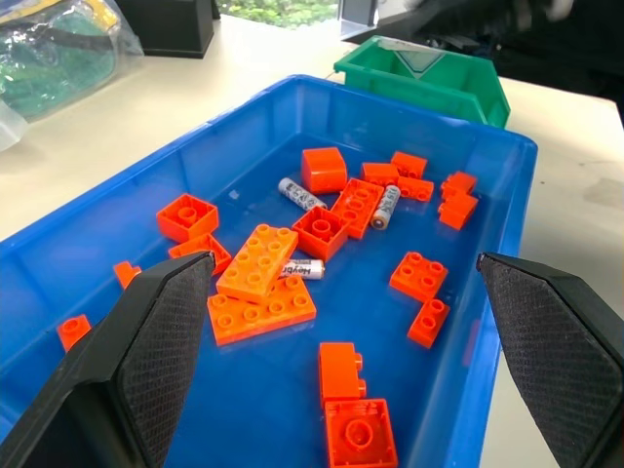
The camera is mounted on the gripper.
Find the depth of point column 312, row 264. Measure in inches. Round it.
10

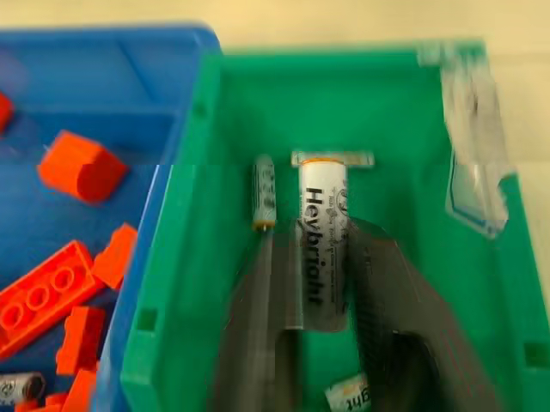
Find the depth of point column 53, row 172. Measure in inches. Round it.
8

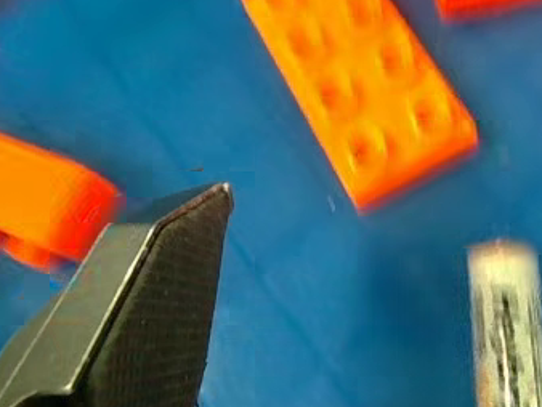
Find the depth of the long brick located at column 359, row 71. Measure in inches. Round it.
6

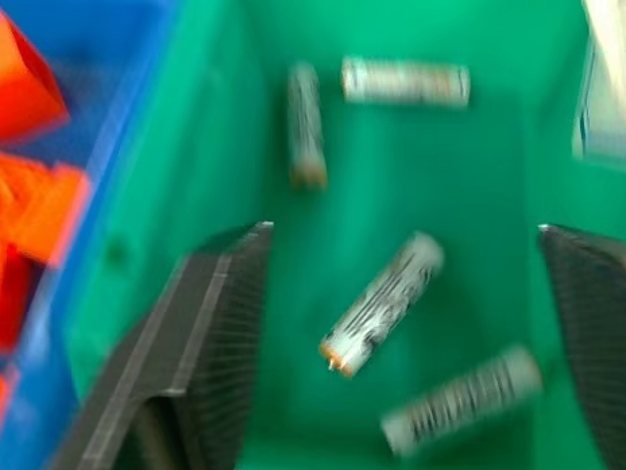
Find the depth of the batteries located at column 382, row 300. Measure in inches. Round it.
8

